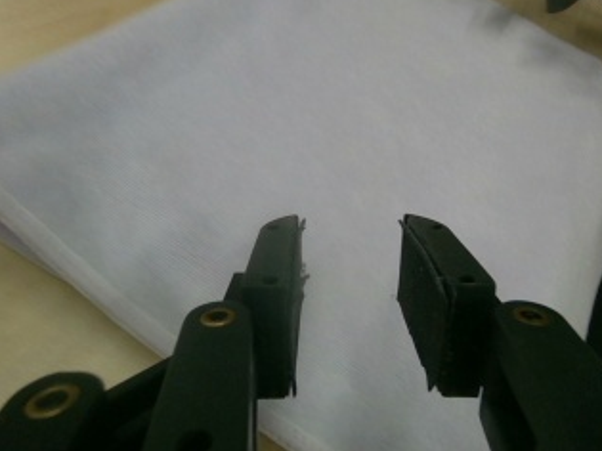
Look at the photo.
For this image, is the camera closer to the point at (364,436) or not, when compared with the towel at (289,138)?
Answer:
yes
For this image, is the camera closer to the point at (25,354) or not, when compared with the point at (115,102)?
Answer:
yes
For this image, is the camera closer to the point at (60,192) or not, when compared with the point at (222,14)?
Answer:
yes
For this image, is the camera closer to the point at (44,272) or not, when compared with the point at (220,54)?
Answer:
yes
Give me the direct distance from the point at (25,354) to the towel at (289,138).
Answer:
13.2 cm
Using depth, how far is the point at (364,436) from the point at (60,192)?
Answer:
13.7 cm
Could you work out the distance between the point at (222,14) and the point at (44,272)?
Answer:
16.3 cm
